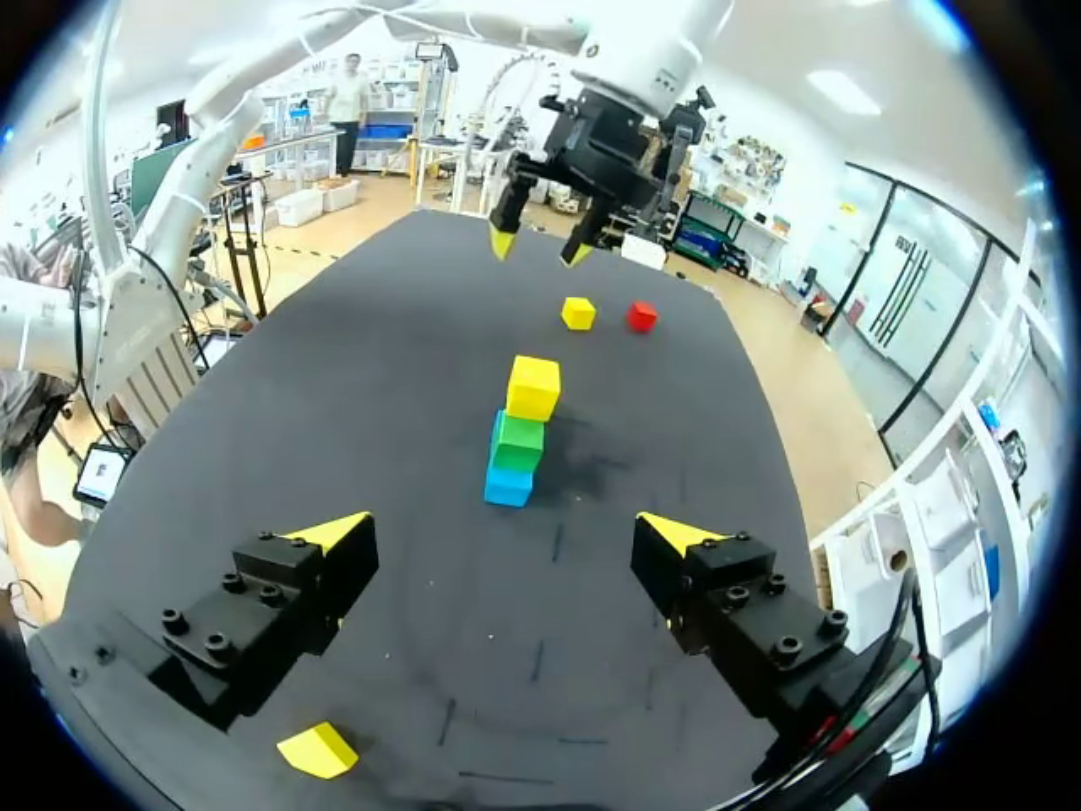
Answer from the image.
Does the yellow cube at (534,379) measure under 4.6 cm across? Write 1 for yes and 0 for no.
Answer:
1
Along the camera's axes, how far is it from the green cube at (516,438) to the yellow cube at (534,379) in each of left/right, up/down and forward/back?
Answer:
right: 1.2 cm, up: 3.9 cm and back: 0.2 cm
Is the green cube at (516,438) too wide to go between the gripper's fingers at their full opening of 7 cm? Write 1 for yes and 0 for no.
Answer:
0
